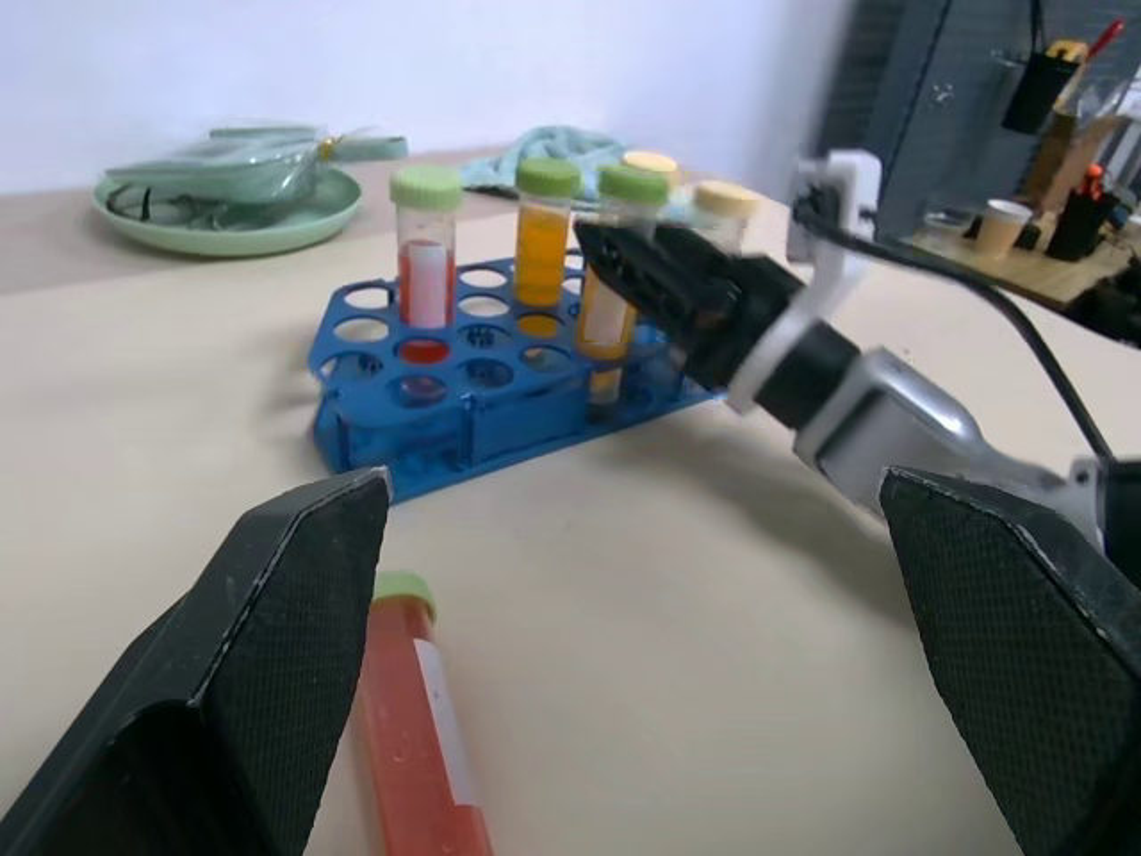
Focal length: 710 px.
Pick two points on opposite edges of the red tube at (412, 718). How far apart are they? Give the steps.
Real size: about 2.7 cm
Endpoints: (366, 727), (451, 711)
Apparent size = sqrt((451 - 366)^2 + (727 - 711)^2) = 86 px
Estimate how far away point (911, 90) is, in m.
1.027
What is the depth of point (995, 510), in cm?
7.7
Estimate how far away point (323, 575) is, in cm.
7.8
